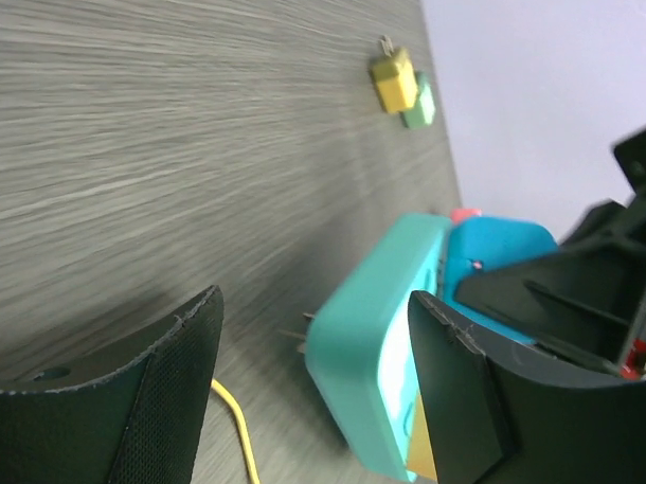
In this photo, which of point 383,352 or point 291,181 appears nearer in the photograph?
point 383,352

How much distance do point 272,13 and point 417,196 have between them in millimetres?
249

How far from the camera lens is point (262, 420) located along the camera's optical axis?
0.184m

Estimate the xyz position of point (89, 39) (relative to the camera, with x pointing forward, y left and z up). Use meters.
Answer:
(0.137, 0.077, 0.067)

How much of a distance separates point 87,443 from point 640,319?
8.65 inches

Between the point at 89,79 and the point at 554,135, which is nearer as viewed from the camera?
the point at 89,79

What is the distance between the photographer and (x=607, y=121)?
21.97 inches

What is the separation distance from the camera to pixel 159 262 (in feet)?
0.489

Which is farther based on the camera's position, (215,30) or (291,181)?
(291,181)

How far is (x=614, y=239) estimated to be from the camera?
19.8cm

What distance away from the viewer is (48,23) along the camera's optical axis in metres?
0.126

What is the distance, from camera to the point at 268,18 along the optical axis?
231 millimetres

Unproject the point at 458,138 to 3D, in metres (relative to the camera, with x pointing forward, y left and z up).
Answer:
(0.646, -0.211, 0.162)

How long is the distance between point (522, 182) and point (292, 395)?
557 mm

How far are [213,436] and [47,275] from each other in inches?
3.38

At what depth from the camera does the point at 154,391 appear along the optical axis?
87mm

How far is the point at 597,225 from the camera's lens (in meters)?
0.236

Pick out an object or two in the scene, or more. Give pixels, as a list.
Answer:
- cable (243, 433)
